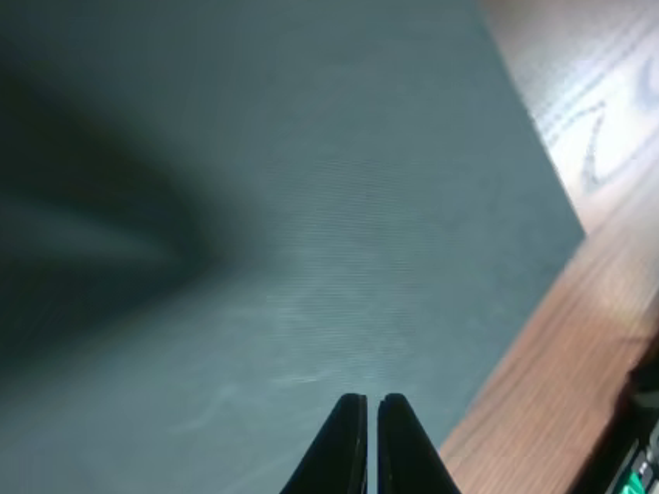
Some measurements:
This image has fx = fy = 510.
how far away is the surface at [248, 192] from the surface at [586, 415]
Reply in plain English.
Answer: About 33.6 cm apart.
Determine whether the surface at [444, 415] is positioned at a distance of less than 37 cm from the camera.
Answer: yep
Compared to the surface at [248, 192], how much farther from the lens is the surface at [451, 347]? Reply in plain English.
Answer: 3.4 cm, approximately.
